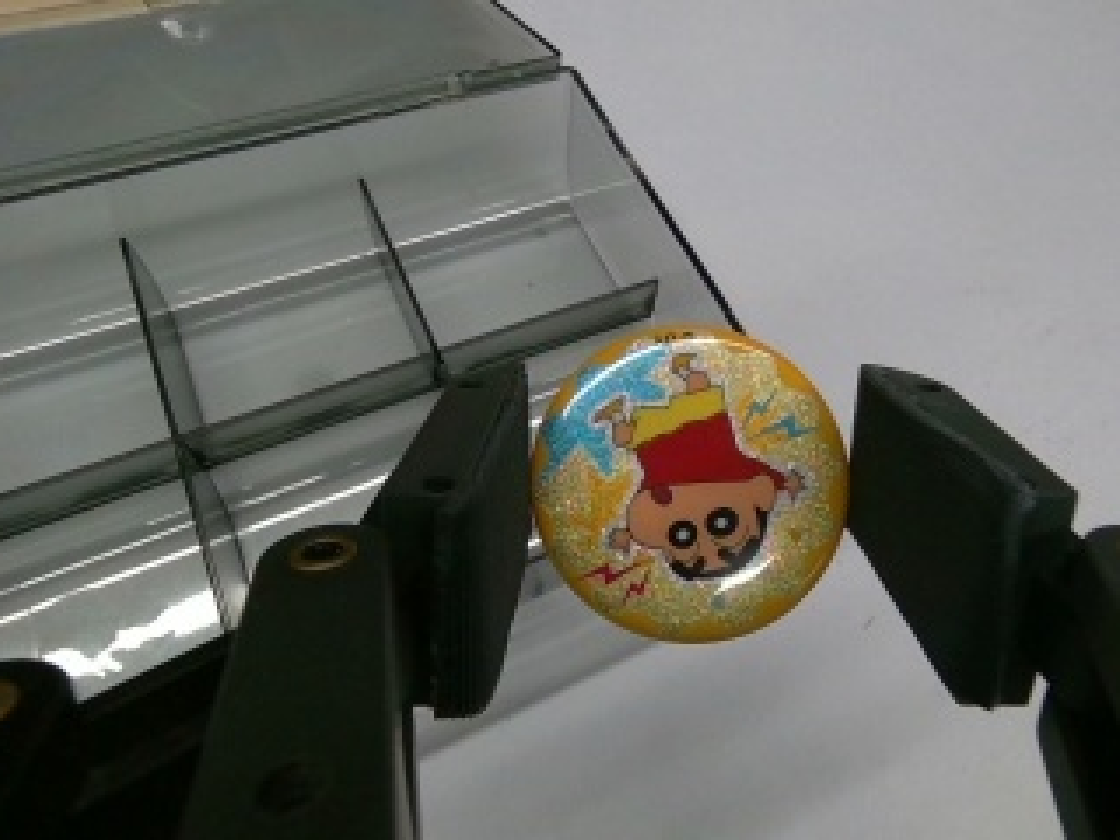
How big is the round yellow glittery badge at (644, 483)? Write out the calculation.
Physical size ≈ 4.1 cm
Opposite edges: (533, 483), (845, 483)
Size in the image = 845 − 533 = 312 px
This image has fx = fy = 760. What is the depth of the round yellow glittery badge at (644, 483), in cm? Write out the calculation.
Depth = focal length × physical size / size in the image = 760 × 4.1 / 312 = 10.0 cm
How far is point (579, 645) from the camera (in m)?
0.176
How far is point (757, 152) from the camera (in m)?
0.244
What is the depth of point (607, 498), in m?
0.097
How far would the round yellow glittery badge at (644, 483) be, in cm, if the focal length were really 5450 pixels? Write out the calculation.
Depth = focal length × physical size / size in the image = 5450 × 4.1 / 312 = 71.6 cm
